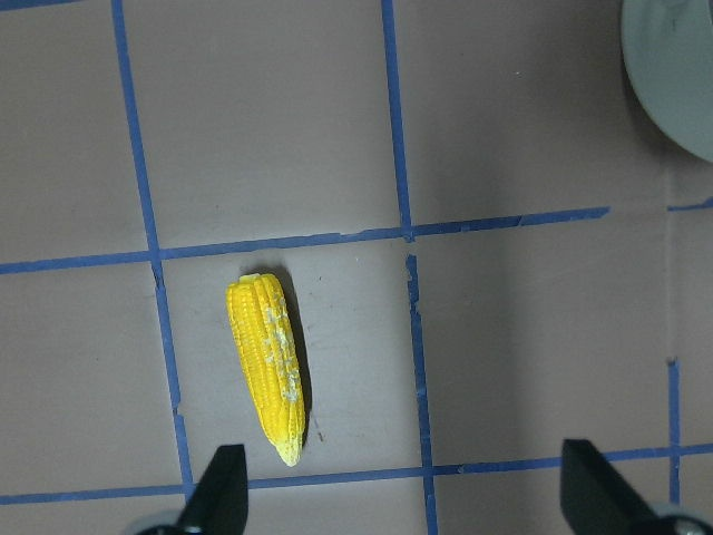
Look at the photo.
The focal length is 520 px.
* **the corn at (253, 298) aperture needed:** 4.8 cm
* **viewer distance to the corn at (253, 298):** 44.1 cm
